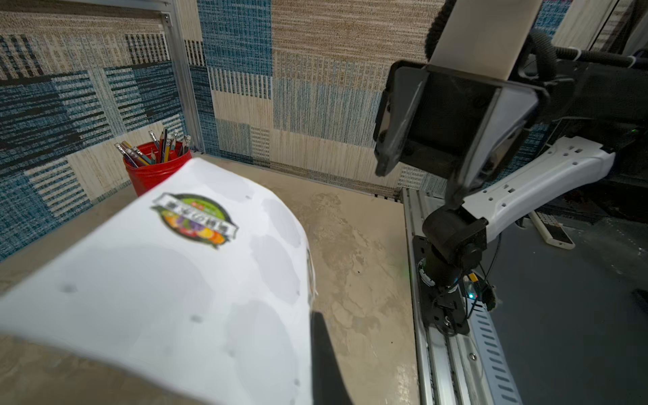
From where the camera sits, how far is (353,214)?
23.02 inches

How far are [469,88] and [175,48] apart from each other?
79.8 cm

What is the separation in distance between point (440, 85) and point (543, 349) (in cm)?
45.6

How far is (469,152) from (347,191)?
543mm

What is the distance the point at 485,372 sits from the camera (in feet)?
1.073

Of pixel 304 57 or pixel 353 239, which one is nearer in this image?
pixel 353 239

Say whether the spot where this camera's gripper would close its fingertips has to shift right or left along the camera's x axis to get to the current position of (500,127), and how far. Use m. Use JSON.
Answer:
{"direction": "right", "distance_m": 0.101}

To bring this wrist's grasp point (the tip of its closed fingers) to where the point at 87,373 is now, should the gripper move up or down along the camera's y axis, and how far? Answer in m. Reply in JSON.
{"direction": "down", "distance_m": 0.160}

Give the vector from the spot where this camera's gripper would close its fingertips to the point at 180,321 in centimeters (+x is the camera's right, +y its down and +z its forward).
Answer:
(-3.2, -2.2, -4.1)

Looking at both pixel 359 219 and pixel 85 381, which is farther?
pixel 359 219

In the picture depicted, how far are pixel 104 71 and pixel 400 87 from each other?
0.691 meters

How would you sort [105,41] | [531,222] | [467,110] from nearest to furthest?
[467,110] → [105,41] → [531,222]

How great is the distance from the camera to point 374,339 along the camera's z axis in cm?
34.9

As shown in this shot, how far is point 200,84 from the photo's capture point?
71.9 centimetres

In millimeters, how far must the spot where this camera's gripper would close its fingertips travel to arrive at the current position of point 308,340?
21

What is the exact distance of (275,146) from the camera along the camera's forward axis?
0.756 meters

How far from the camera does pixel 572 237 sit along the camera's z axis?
1.896ft

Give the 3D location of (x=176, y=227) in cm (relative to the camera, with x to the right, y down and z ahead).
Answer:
(-4.1, 0.9, 6.8)

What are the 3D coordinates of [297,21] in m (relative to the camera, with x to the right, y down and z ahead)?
(-0.039, -0.402, 0.557)

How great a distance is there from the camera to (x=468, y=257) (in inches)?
13.29

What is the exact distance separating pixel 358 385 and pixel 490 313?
10.78 inches

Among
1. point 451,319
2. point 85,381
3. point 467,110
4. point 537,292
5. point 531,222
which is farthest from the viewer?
point 531,222

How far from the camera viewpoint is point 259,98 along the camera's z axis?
0.686 m

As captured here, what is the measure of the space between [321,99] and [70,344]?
2.160ft

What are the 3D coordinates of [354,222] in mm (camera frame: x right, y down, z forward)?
(103, 61, 560)

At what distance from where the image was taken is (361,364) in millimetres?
320

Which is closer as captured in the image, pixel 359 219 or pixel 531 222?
pixel 359 219
